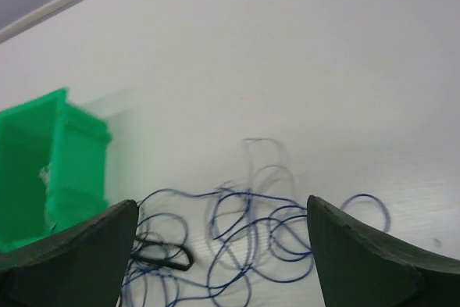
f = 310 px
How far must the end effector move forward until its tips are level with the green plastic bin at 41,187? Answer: 162mm
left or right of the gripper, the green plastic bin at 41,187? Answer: left
